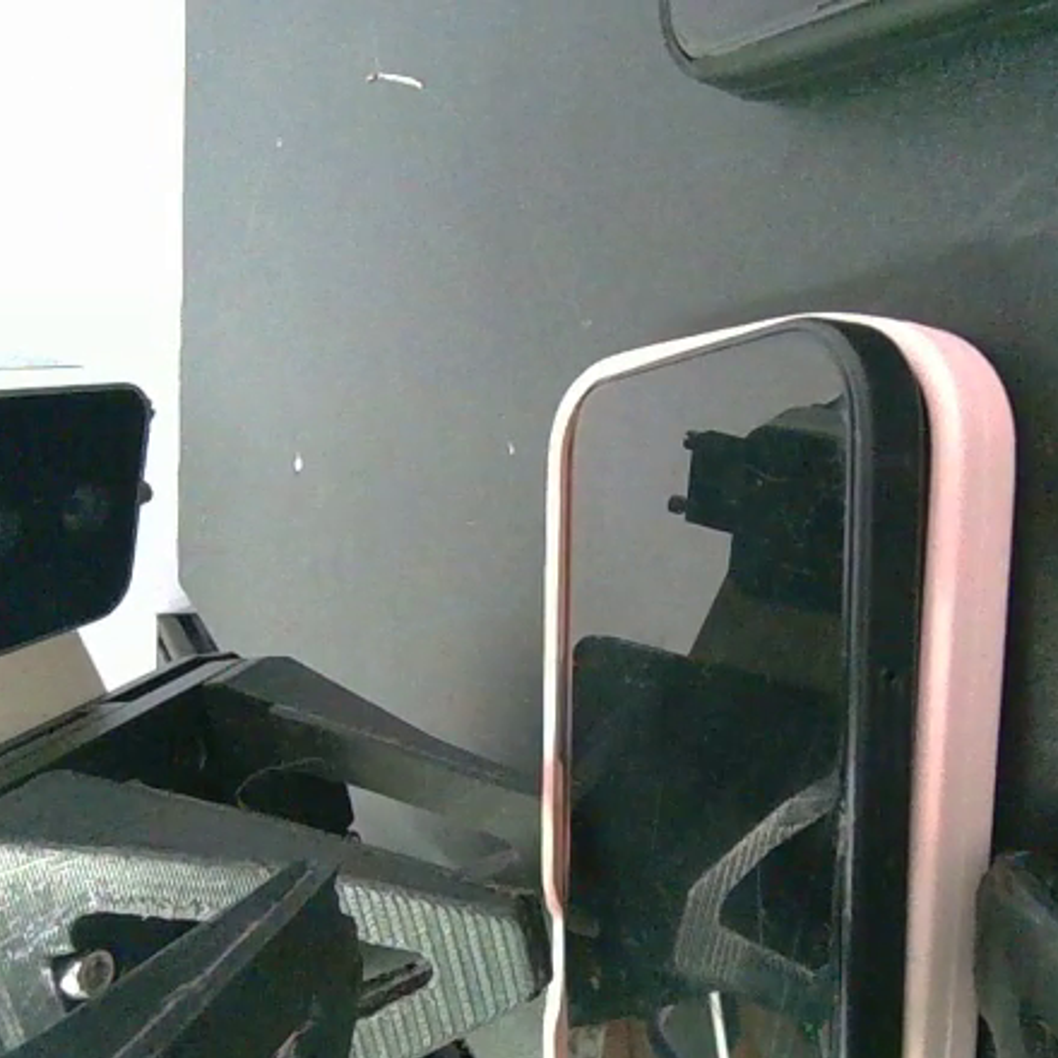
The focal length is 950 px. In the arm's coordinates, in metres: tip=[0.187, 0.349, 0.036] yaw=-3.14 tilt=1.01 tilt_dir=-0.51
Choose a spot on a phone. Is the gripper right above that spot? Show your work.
Phone: at (780, 498)
Where the gripper would land: (735, 889)
Offset right in the picture ≈ 0.007 m
Offset up in the picture ≈ 0.042 m
Picture right, in the arm's axes = (cos(yaw), sin(yaw)) = (cos(-3.14), sin(-3.14)) = (-1.000, -0.002)
Picture up, in the arm's axes = (-sin(yaw), cos(yaw)) = (0.002, -1.000)
Move = offset right × picture right + offset up × picture up = 0.007 × (-1.000, -0.002) + 0.042 × (0.002, -1.000) = (-0.007, -0.042) m
Target = tip + move = (0.187, 0.349) + (-0.007, -0.042) = (0.180, 0.307) m
Distance to move = √((-0.007)² + (-0.042)²) = 0.043 m
Lined up (within 0.02 m)? 0.043 ≥ 0.02, so no
